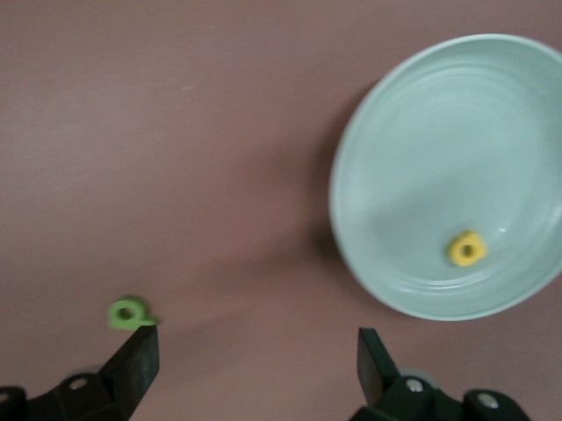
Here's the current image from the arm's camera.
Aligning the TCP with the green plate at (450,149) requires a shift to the right.
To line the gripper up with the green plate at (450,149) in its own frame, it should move 13.4 cm to the right and 9.5 cm up.
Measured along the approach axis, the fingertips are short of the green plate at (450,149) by 9.3 cm.
